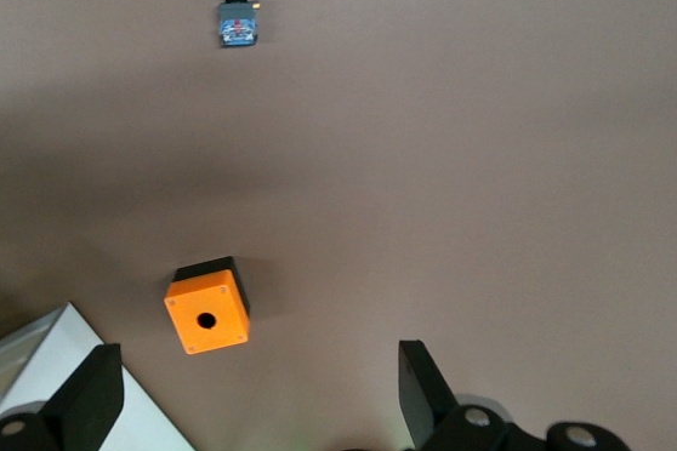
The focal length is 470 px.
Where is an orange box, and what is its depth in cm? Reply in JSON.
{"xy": [206, 304], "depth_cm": 50.8}
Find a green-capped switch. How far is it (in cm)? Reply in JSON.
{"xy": [234, 0], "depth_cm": 44.5}
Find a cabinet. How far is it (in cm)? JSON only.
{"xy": [23, 371], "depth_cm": 45.7}
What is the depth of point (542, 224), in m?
0.553
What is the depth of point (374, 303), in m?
0.587
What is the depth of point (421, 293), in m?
0.583
